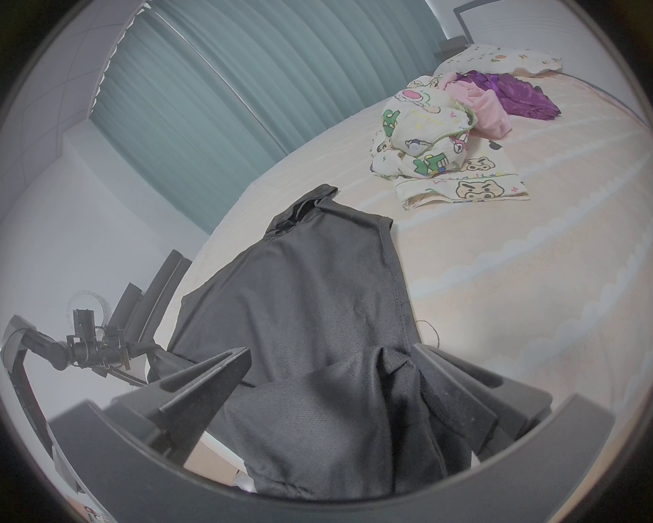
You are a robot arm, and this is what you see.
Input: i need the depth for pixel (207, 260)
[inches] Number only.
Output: 23.2
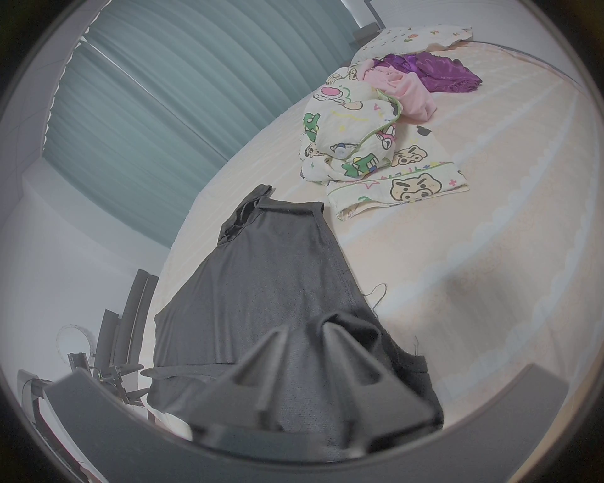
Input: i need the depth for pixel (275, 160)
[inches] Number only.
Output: 16.5
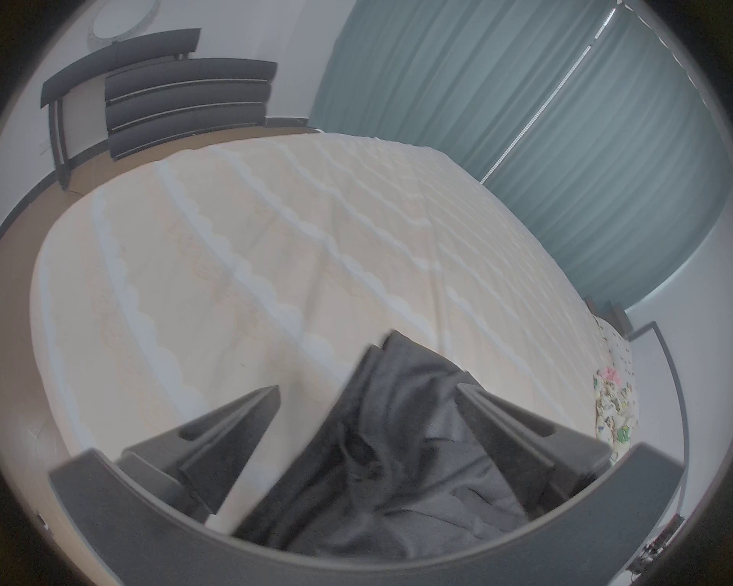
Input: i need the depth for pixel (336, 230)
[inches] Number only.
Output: 7.8
